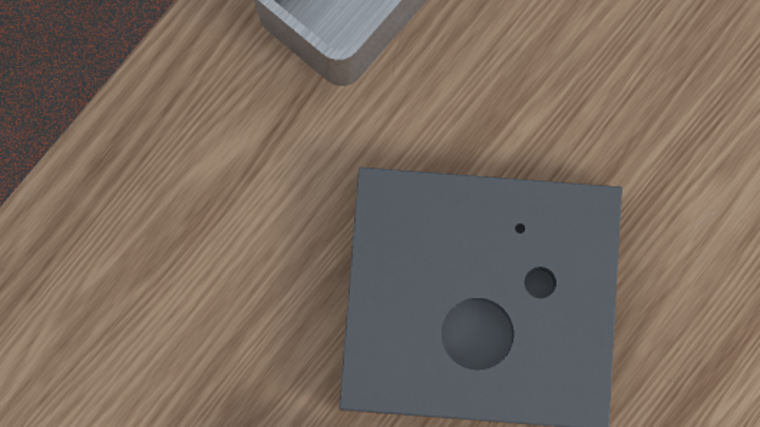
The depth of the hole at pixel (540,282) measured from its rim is 1.0 cm.
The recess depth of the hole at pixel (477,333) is 0.9 cm.
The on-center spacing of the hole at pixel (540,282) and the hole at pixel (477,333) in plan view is 3.6 cm.
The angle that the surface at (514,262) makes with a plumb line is 90°.
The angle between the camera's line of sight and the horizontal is 80°.
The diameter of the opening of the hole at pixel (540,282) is 1.4 cm.
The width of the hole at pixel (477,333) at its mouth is 3.2 cm.
